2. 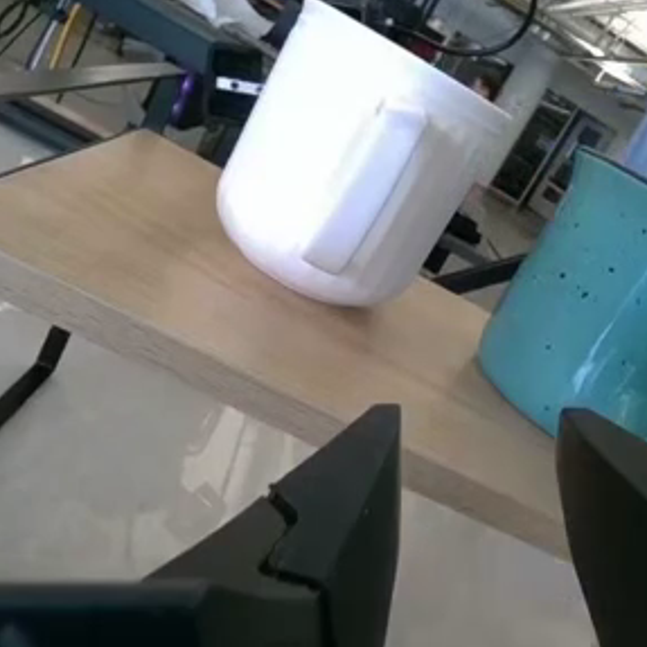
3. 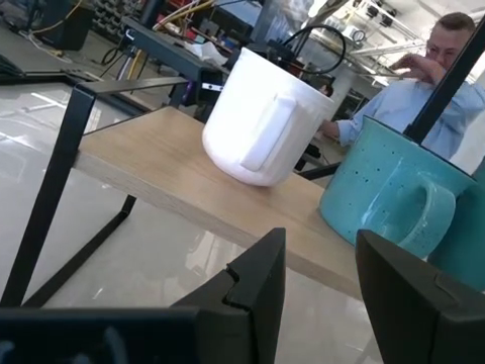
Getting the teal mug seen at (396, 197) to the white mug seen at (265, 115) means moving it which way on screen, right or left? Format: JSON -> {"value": "left"}
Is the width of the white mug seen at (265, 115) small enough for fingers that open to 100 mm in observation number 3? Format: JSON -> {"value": true}
